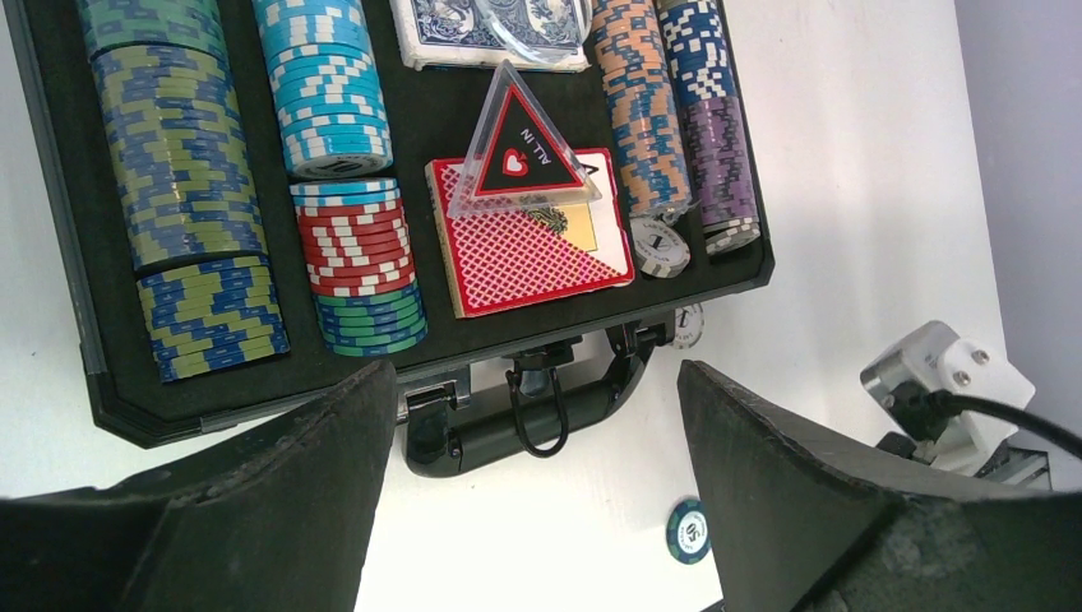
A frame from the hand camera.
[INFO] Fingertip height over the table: 136 millimetres
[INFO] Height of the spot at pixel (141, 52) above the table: 66 millimetres
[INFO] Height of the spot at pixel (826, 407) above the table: 0 millimetres
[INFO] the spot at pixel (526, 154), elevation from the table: 70 millimetres
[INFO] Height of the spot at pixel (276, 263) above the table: 51 millimetres
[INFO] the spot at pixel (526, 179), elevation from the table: 70 millimetres
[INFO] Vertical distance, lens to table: 266 millimetres
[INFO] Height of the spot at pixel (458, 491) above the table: 0 millimetres
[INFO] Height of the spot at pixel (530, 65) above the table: 58 millimetres
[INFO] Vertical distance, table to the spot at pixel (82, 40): 51 millimetres
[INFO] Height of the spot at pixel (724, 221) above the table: 60 millimetres
